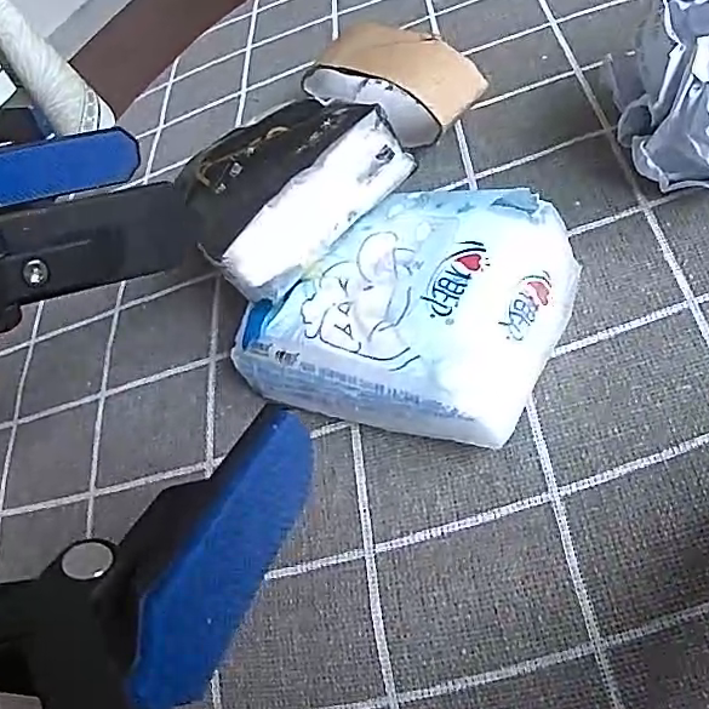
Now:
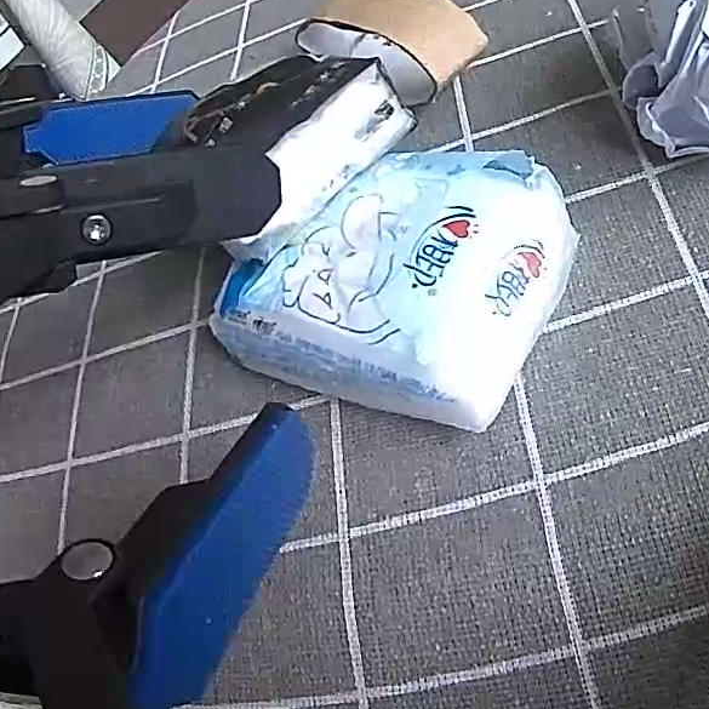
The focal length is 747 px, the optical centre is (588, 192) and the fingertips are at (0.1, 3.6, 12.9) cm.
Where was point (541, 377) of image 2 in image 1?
[551, 398]
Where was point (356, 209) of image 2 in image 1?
[371, 245]
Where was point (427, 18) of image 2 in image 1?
[429, 64]
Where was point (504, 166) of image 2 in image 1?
[510, 203]
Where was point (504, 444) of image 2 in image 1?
[519, 460]
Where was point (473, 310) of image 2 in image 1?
[487, 337]
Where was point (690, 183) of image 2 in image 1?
[683, 215]
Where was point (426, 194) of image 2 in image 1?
[438, 231]
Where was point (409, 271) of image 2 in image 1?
[427, 303]
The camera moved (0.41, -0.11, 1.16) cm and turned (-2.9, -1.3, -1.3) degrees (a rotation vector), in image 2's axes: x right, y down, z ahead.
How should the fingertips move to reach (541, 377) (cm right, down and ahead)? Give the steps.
Same point in image 1: (551, 398)
Lens distortion: small
Without the rotation = (551, 398) rotated by (2.9, 1.3, 1.3) degrees = (564, 357)
Parallax in x = 564 - 541 = 23 px
Pixels from centre = 564 - 588 = -24 px
Depth = (focal length × move right - pixels from centre × move ahead) / parallax = (747 × 0.41 - (-24) × 1.16) / 23 = (306.27 - (-27.84)) / 23 = 334.11 / 23 = 14.5 cm
Right of the camera = (x - centre x) × depth / focal length = (541 - 588) × 14.5 / 747 = -0.9 cm
Down from the camera = (y - centre y) × depth / focal length = (377 - 192) × 14.5 / 747 = 3.6 cm
From the fingertips = (right, down, depth) - fingertips = (-0.9, 3.6, 14.5) - (0.1, 3.6, 12.9) = (-1.0, 0.0, 1.6) cm
Between the fingers? no
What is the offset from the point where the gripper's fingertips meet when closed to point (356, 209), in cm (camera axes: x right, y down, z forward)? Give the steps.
Same point in image 1: (371, 245)
Lens distortion: small
Without the rotation = (371, 245) rotated by (2.9, 1.3, 1.3) degrees = (389, 202)
Parallax in x = 389 - 356 = 33 px
Pixels from centre = 389 - 588 = -199 px
Depth = (focal length × move right - pixels from centre × move ahead) / parallax = (747 × 0.41 - (-199) × 1.16) / 33 = (306.27 - (-230.84)) / 33 = 537.11 / 33 = 16.3 cm
Right of the camera = (x - centre x) × depth / focal length = (356 - 588) × 16.3 / 747 = -5.1 cm
Down from the camera = (y - centre y) × depth / focal length = (209 - 192) × 16.3 / 747 = 0.4 cm
From the fingertips = (right, down, depth) - fingertips = (-5.1, 0.4, 16.3) - (0.1, 3.6, 12.9) = (-5.2, -3.2, 3.4) cm
Between the fingers? no
